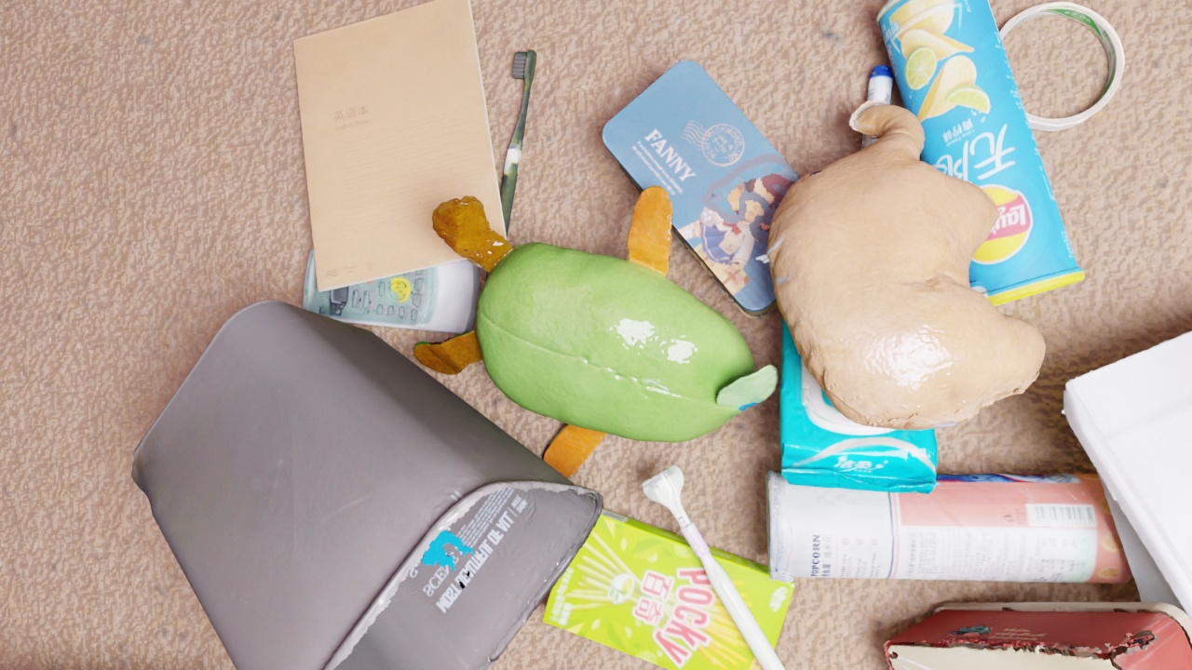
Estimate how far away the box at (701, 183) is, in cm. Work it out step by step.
Endpoints: (616, 114), (774, 302)
Actual size ~ 17.0 cm
Size in pixels = sqrt((774 - 616)**2 + (302 - 114)**2) = 246 px
Focal length ~ 850 px
Distance = focal length * actual size / size in pixels = 850 * 17.0 / 246 = 58.7 cm
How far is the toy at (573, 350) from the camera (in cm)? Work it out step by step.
Endpoints: (425, 366), (773, 366)
Actual size ~ 23.8 cm
Size in pixels = 773 - 425 = 348 px
Distance = focal length * actual size / size in pixels = 850 * 23.8 / 348 = 58.1 cm
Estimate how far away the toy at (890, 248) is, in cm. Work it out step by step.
Endpoints: (859, 106), (971, 419)
Actual size ~ 19.8 cm
Size in pixels = sqrt((971 - 859)**2 + (419 - 106)**2) = 332 px
Distance = focal length * actual size / size in pixels = 850 * 19.8 / 332 = 50.7 cm
